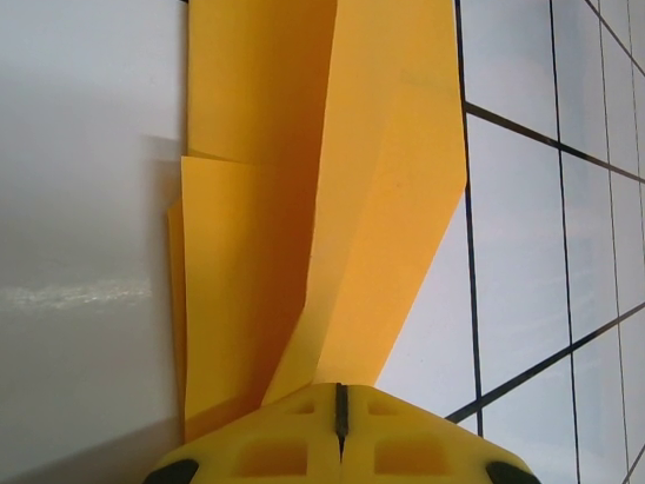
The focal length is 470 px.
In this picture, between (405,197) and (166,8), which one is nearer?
(166,8)

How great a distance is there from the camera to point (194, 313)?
80 millimetres

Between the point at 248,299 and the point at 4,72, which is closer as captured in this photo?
the point at 4,72

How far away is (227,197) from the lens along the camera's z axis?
0.276 ft

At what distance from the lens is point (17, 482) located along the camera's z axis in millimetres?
62

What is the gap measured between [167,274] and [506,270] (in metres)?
0.136

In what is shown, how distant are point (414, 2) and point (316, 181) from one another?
2.78 inches

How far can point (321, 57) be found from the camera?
3.89 inches

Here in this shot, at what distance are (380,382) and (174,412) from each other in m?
0.056

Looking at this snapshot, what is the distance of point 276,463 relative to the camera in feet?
0.238

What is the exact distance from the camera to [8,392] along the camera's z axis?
0.061m

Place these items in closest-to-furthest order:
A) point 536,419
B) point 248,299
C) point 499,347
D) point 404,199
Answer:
point 248,299 → point 404,199 → point 499,347 → point 536,419

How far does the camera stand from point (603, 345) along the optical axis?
267 mm

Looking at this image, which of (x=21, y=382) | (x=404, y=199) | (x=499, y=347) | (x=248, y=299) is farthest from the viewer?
(x=499, y=347)

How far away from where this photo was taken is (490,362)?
0.161 meters

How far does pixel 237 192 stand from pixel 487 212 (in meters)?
0.109

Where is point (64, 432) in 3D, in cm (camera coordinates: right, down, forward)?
(-3.6, 2.7, 6.6)

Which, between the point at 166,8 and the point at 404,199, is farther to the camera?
the point at 404,199

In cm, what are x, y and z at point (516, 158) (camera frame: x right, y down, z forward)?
(7.9, -3.4, 18.6)

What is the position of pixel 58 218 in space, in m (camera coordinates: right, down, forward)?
(-0.038, -0.003, 0.067)

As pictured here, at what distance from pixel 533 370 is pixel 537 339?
0.013m

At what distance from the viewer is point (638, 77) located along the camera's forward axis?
391 mm

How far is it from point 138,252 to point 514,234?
15.0 cm
